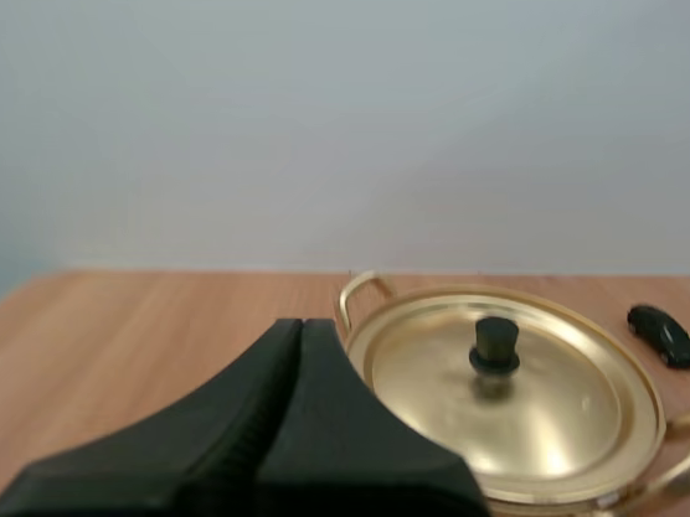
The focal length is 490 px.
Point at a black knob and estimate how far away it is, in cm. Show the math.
Location: (493, 356)
Opposite edges: (495, 316), (495, 375)
Size in the image = 375 - 316 = 59 px
Actual size ≈ 3.0 cm
Depth = focal length * actual size / size in the image = 490 * 3.0 / 59 = 24.9 cm
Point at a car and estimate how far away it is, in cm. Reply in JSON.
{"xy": [650, 324], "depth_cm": 39.9}
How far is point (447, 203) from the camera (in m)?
0.49
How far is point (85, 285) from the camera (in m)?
0.48
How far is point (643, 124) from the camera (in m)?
0.45
